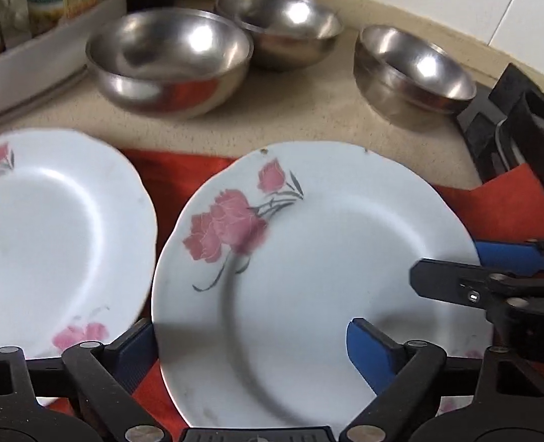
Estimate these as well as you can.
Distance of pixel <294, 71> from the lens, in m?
The camera is 0.331 meters from pixel <294, 71>.
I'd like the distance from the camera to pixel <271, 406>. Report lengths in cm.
It's 13.8 centimeters away.
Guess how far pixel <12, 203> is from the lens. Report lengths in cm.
The depth is 18.1 centimeters.
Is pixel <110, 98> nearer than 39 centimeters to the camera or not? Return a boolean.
true
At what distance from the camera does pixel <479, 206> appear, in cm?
Roughly 26.5 centimeters from the viewpoint.
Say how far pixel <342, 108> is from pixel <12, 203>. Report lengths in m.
~0.263 meters
